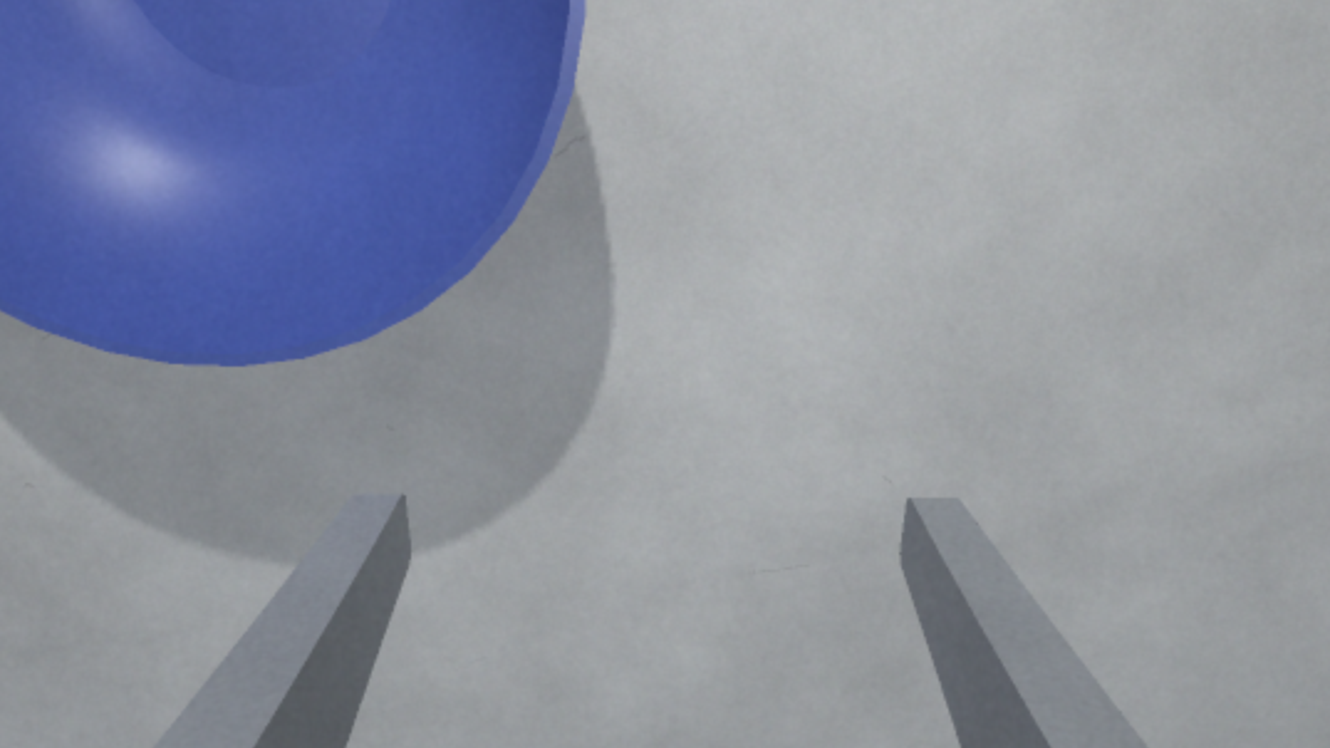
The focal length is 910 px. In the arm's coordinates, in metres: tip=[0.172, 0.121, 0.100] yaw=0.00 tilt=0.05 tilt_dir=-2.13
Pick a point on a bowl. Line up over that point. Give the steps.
Bowl: at (216, 18)
Going straight down, the gripper lands at: (670, 239)
Error right in the image ≈ -0.110 m
Error up in the image ≈ 0.056 m
Image right, in the arm's axes = (cos(yaw), sin(yaw)) = (cos(0.00), sin(0.00)) = (1.000, 0.000)
Image up, in the arm's axes = (-sin(yaw), cos(yaw)) = (0.000, 1.000)
Move = error right * image right + error up * image up = -0.110 * (1.000, 0.000) + 0.056 * (0.000, 1.000) = (-0.110, 0.056) m
Goal = tip + move = (0.172, 0.121) + (-0.110, 0.056) = (0.062, 0.177) m
Distance to move = sqrt((-0.110)^2 + 0.056^2) = 0.123 m
Lined up already (within 0.02 m)? 0.123 >= 0.02, so no
